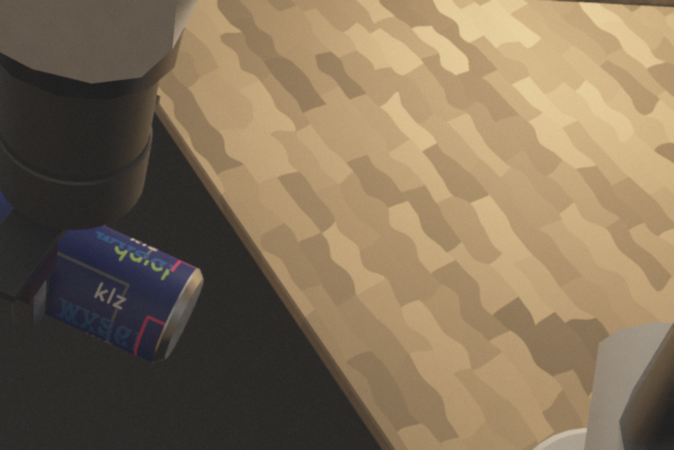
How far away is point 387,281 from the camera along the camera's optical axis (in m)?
0.650

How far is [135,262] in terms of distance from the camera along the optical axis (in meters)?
0.411

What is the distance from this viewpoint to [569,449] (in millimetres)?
546

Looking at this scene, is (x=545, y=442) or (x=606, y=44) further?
(x=606, y=44)

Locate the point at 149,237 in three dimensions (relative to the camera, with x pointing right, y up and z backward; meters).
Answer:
(-0.344, -0.023, -1.528)

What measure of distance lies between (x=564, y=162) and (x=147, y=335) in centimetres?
43.2

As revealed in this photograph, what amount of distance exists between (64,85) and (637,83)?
607 millimetres

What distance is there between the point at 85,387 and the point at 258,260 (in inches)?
32.09

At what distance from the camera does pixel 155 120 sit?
5.486 ft

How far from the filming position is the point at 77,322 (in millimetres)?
412

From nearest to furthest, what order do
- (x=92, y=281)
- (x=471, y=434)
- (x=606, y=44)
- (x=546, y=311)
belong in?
(x=92, y=281) → (x=471, y=434) → (x=546, y=311) → (x=606, y=44)

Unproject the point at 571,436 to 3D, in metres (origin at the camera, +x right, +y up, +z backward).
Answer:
(0.155, -0.140, -0.550)

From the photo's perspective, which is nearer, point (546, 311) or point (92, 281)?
point (92, 281)

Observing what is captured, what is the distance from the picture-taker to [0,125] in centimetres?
32.7

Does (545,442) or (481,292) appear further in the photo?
(481,292)

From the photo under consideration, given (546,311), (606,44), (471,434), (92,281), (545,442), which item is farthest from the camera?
(606,44)

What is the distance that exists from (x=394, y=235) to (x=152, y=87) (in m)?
0.381

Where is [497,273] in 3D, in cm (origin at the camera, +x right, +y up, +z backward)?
(12.6, -3.8, -65.4)

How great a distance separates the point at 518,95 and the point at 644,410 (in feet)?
1.465

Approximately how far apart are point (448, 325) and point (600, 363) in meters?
0.209

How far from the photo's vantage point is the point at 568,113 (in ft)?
2.425

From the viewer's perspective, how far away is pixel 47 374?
1.388 m

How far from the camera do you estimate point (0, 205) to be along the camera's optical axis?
0.407 metres
